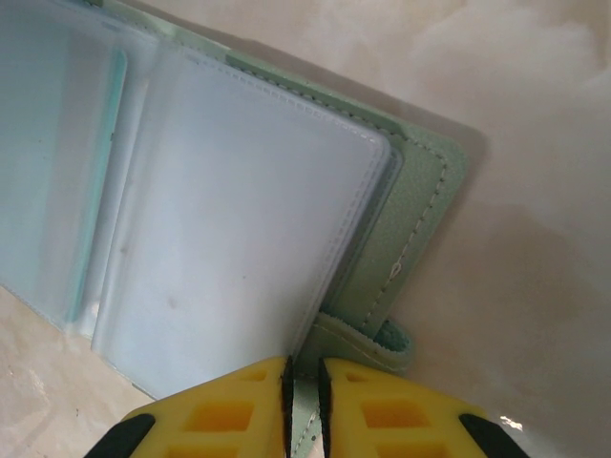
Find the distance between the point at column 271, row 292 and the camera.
It's 9.0 cm away.

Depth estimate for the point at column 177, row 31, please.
It's about 9.5 cm away.

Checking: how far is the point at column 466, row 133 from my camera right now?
Looks like 7.5 cm.

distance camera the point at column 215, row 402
7.0 cm from the camera.

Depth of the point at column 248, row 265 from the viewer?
Somewhere near 9.1 cm.

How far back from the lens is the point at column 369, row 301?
Maybe 8.8 cm.

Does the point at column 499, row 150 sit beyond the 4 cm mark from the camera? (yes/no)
yes

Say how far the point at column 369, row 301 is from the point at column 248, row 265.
It comes to 3.0 cm.

